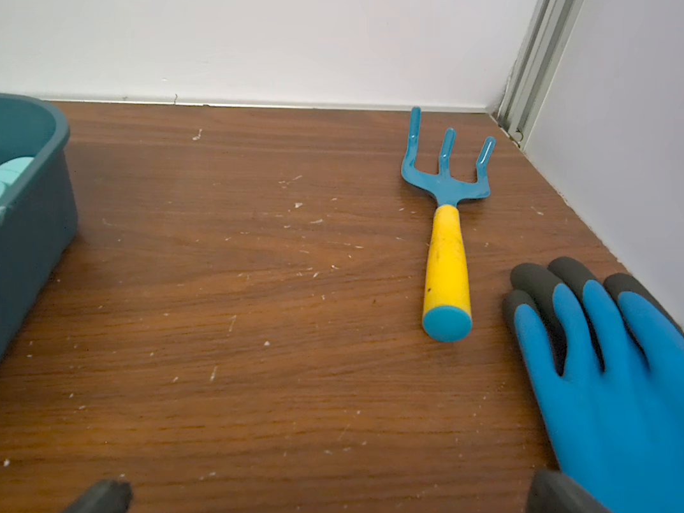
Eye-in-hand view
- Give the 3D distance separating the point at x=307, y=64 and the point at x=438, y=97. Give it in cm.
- approx. 15.9 centimetres
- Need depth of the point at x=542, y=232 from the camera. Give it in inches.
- approx. 13.3 inches
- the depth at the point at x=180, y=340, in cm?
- approx. 21.9 centimetres
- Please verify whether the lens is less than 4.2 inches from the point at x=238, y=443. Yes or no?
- no
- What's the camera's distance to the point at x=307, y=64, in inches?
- approx. 18.2 inches
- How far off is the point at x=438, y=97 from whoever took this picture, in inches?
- approx. 20.2 inches
